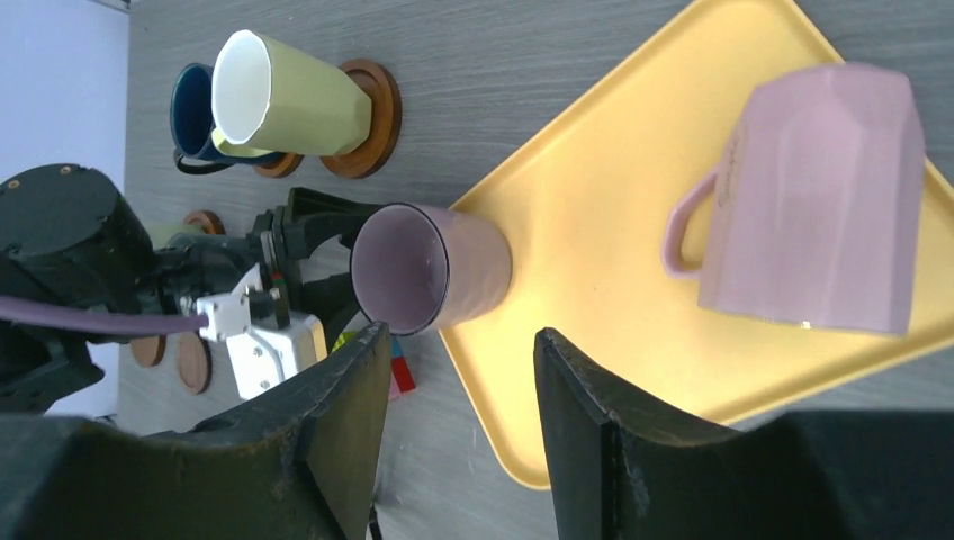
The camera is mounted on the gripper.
1. Check: the yellow tray at pixel 577,197 lies to the left of the end effector?
no
2. If I wanted my jaws lined up with the mauve cup at pixel 432,264, how far would I slide sideways? In cm, please. Tell me briefly.
Just about 2.8 cm left.
3. Determine if the end effector, advanced 40 cm along its pointing direction, would still be short of the mauve cup at pixel 432,264.
no
4. how far ahead of the gripper tips is the yellow tray at pixel 577,197 along its axis
In cm, please. Tell me briefly.
17.7 cm.
